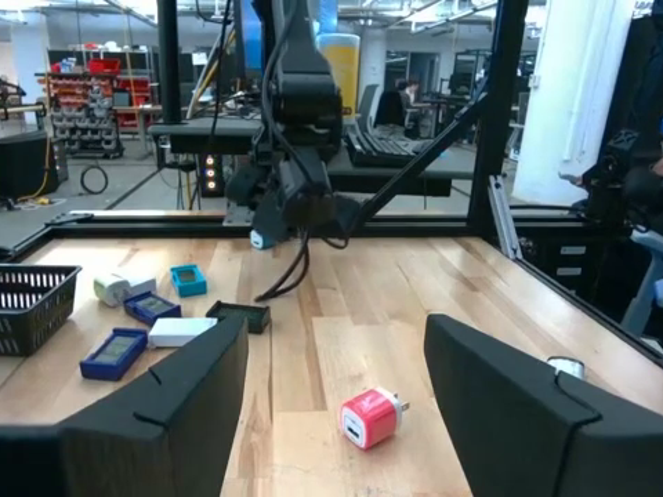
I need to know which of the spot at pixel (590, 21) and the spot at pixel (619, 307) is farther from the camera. The spot at pixel (590, 21)
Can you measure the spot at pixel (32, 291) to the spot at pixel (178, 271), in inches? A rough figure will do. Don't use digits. Seven inches
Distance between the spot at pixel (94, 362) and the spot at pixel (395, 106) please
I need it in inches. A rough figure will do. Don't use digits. One hundred fifty-three inches
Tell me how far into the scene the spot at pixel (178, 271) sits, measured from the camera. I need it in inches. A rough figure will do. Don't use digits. Twenty-two inches
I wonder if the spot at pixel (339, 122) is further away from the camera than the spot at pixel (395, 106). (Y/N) N
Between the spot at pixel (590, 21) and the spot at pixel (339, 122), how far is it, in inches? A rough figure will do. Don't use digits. One hundred thirty-one inches
